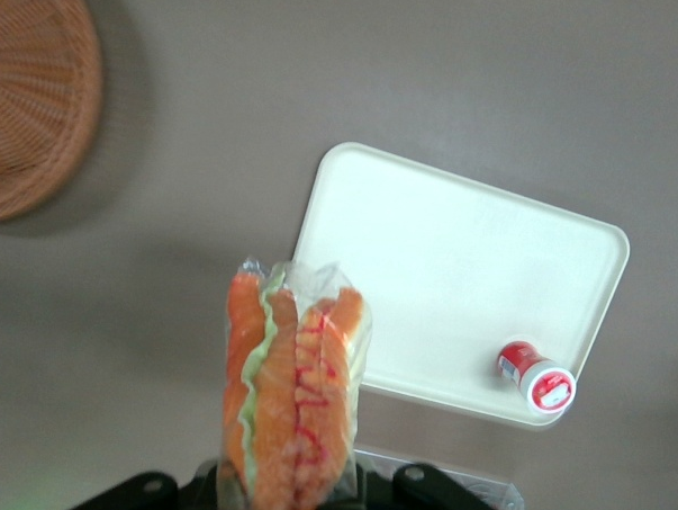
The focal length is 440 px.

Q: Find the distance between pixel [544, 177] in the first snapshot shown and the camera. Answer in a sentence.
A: The range from the camera to pixel [544, 177] in the first snapshot shown is 19.2 inches.
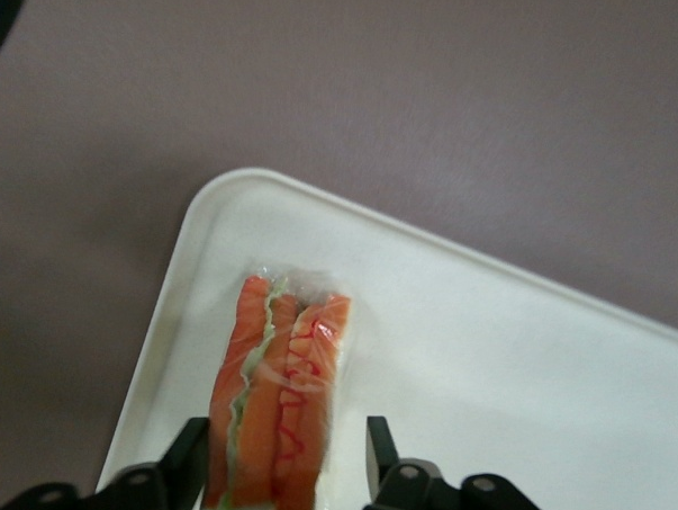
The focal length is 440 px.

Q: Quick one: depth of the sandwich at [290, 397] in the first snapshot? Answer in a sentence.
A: The distance between the lens and the sandwich at [290, 397] in the first snapshot is 3.8 inches.
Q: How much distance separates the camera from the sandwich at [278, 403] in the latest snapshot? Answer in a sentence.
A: The sandwich at [278, 403] in the latest snapshot sits 6.6 inches from the camera.
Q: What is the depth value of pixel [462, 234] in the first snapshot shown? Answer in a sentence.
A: The distance between the lens and pixel [462, 234] in the first snapshot shown is 19.4 inches.
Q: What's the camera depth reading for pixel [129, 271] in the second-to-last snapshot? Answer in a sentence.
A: The z-distance from the camera to pixel [129, 271] in the second-to-last snapshot is 19.0 inches.
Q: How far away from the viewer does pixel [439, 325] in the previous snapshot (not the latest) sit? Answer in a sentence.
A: The scene depth at pixel [439, 325] in the previous snapshot (not the latest) is 20.1 inches.
